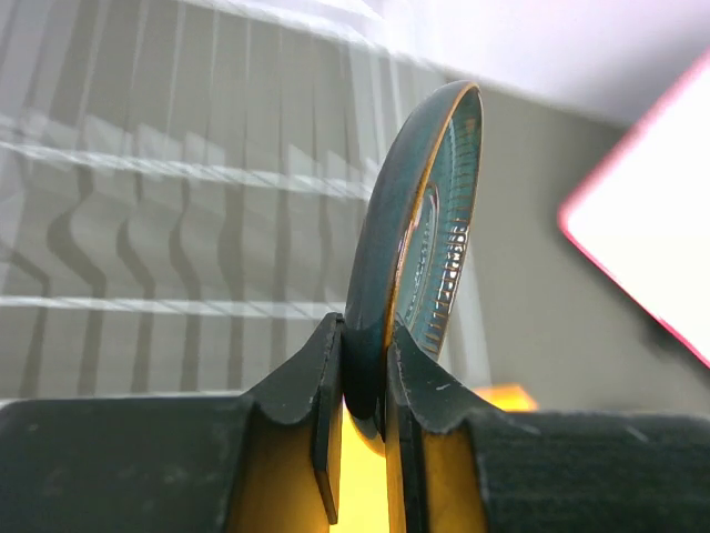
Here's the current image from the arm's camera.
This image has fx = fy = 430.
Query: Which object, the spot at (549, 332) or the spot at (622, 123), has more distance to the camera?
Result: the spot at (622, 123)
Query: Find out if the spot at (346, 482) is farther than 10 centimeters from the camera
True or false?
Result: true
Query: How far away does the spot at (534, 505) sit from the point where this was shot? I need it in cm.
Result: roughly 2.9 centimeters
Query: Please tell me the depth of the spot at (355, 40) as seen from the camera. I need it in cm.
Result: roughly 46.6 centimeters
